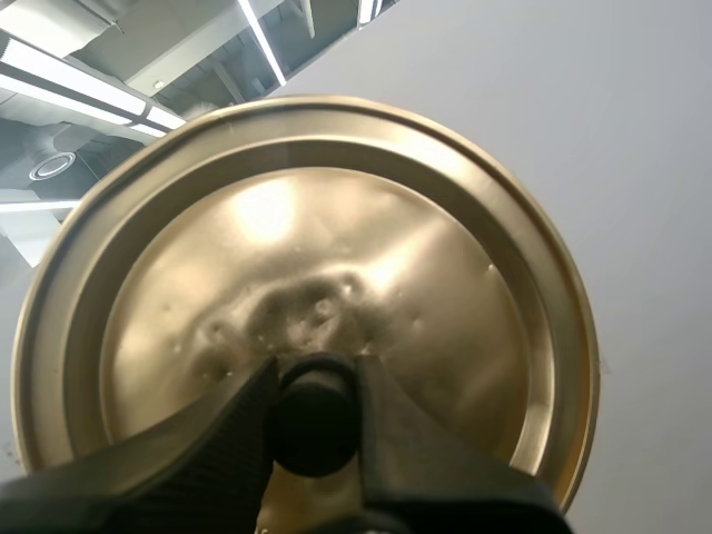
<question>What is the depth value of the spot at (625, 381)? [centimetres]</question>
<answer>It's roughly 39.2 cm from the lens.</answer>
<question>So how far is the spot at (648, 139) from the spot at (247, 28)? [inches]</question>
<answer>Estimated: 106.0 in.</answer>
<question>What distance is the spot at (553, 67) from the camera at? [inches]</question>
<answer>I'd estimate 14.6 in.</answer>
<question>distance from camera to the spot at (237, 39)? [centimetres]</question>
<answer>It's 259.6 cm away.</answer>
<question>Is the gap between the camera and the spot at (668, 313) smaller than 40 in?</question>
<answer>yes</answer>
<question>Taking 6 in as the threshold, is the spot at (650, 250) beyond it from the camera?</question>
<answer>yes</answer>
